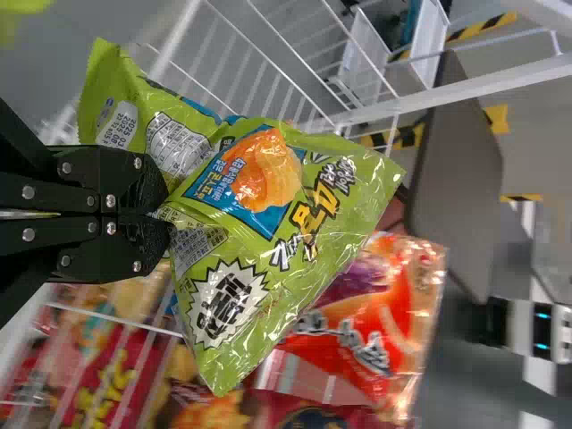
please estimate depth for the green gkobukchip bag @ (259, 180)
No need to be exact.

0.15 m

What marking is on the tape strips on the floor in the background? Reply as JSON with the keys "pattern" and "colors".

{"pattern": "diagonal stripes", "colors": ["yellow", "black"]}

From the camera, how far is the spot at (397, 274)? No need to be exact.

0.33 m

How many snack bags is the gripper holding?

The gripper is holding one snack bag.

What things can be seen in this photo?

A black gripper, a green snack bag, a red and orange snack bag, other colorful snack packages, a white wire rack and yellow and black floor tape are in view.

